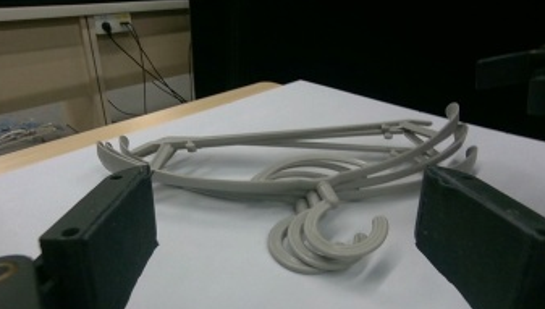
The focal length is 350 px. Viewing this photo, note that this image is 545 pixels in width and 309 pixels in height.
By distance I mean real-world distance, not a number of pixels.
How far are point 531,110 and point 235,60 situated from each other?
1.365 metres

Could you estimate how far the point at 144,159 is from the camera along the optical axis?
0.410 m

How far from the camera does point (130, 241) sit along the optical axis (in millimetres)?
82

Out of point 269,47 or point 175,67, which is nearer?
point 269,47

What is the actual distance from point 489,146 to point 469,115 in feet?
1.809

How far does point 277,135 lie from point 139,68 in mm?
1526

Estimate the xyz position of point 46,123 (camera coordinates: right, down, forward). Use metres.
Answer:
(-1.343, -0.183, 2.016)

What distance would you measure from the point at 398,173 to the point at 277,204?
130mm

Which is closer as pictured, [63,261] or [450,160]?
[63,261]

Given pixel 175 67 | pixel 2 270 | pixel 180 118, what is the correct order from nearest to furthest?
pixel 2 270 → pixel 180 118 → pixel 175 67

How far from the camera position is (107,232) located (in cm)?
7.1

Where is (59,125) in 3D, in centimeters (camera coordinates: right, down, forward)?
(-125.5, -17.2, 200.2)

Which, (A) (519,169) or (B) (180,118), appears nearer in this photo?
(A) (519,169)

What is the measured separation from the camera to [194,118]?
532 millimetres

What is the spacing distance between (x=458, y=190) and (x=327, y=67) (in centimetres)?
120.7

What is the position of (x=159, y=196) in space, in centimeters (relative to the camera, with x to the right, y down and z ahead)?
(-11.5, 4.2, 34.9)

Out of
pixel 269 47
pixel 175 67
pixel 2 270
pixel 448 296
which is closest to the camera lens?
pixel 2 270

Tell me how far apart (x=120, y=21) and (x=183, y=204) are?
59.50 inches

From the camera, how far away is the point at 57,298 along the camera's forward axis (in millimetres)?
64

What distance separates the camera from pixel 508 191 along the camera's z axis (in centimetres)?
39.0

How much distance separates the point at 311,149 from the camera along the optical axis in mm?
456

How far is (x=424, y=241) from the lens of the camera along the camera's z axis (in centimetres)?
9.9

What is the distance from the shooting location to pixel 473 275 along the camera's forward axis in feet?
0.268
